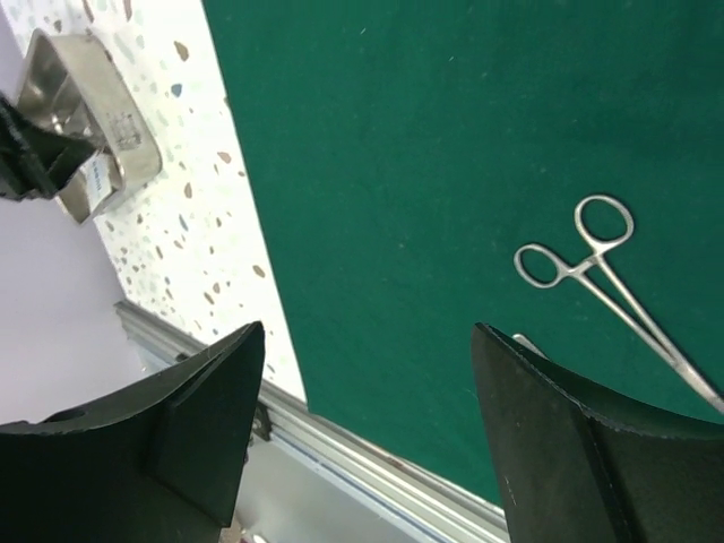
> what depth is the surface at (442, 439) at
about 38.2 cm
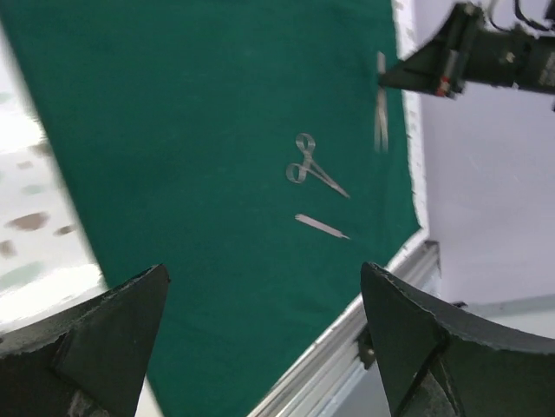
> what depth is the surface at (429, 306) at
about 9.4 cm
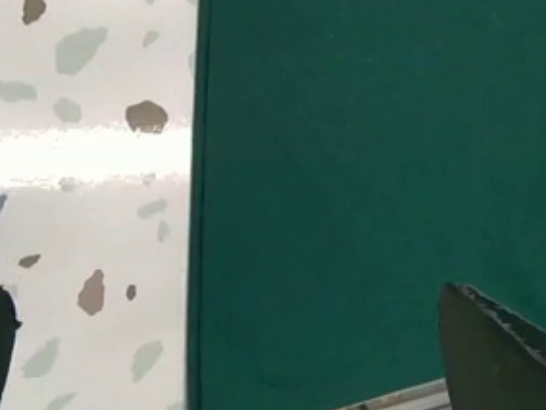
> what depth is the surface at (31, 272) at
about 30.9 cm
